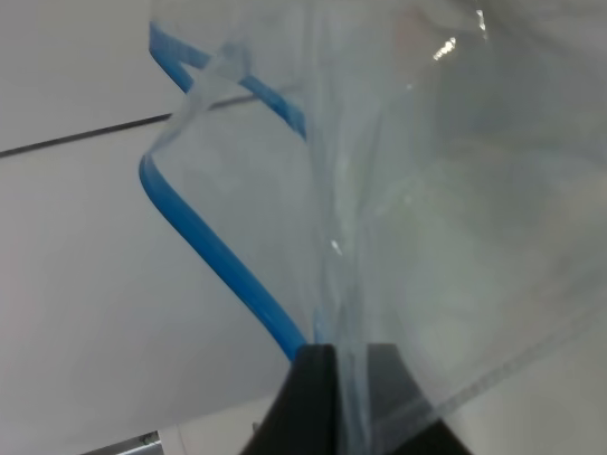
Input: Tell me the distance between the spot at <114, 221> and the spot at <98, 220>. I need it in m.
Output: 0.010 metres
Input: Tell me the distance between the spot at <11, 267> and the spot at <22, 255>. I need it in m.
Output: 0.010 metres
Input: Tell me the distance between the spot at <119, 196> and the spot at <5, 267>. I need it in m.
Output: 0.084 metres
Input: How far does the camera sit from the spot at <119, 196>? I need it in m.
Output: 0.434 metres
